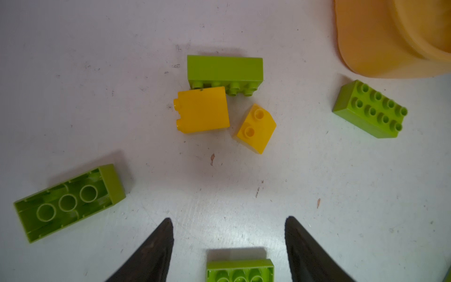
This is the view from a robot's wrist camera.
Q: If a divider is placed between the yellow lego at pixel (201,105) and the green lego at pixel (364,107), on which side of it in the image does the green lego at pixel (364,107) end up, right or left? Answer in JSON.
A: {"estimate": "right"}
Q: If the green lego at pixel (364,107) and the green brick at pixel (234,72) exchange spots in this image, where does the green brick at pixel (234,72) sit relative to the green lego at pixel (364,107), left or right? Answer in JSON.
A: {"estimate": "right"}
